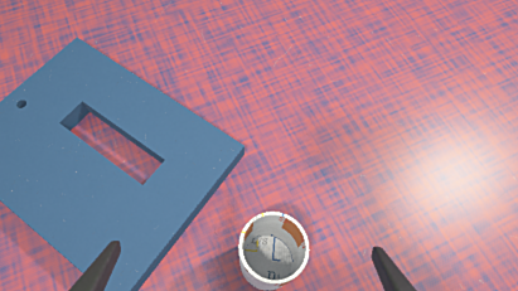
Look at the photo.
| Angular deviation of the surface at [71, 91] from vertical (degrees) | 90° |
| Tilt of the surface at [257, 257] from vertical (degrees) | 90° |
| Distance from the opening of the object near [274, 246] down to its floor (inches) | 2 inches |
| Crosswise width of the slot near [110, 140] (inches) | 1 inch |
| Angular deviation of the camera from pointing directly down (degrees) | 26° |
